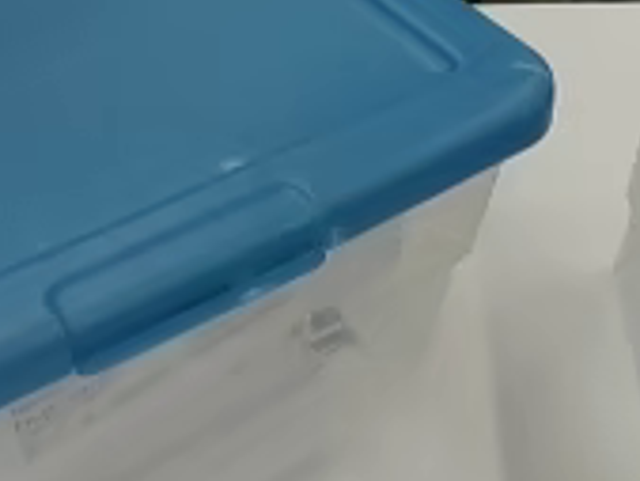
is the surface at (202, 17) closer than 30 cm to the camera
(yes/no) no
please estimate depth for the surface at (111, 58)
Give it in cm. approx. 39.1 cm
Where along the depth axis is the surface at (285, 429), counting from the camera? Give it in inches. approx. 19.0 in
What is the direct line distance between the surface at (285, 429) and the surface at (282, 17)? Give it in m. approx. 0.176 m
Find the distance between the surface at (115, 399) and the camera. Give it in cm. approx. 37.3 cm
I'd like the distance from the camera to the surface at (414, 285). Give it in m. approx. 0.460 m
